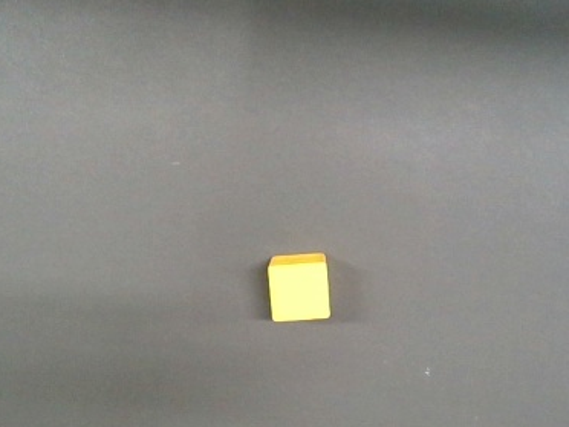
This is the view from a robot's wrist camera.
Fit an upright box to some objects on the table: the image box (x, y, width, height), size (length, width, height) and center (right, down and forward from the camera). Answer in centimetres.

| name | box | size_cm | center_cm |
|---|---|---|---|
| yellow cube | [268, 253, 62, 68] | [5.0, 4.9, 5.6] | [1.3, 6.3, 52.6] |

